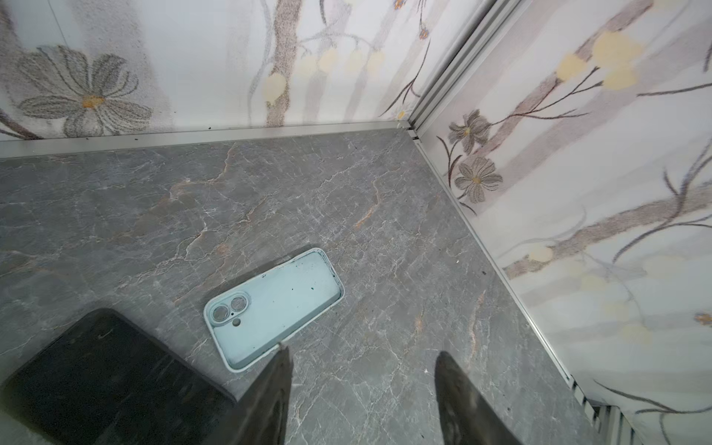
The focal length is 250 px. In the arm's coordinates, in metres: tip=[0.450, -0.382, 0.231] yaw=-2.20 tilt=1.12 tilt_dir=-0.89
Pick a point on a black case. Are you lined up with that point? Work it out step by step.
Black case: at (108, 377)
Going straight down, the gripper lands at: (261, 386)
Error right in the picture ≈ -0.121 m
Error up in the picture ≈ 0.005 m
Picture right, in the arm's axes = (cos(yaw), sin(yaw)) = (cos(-2.20), sin(-2.20)) = (-0.589, -0.808)
Picture up, in the arm's axes = (-sin(yaw), cos(yaw)) = (0.808, -0.589)
Move = error right × picture right + error up × picture up = -0.121 × (-0.589, -0.808) + 0.005 × (0.808, -0.589) = (0.075, 0.095) m
Target = tip + move = (0.450, -0.382) + (0.075, 0.095) = (0.525, -0.287) m
Length of the move = √(0.075² + 0.095²) = 0.121 m
Lined up (within 0.02 m)? 0.121 ≥ 0.02, so no
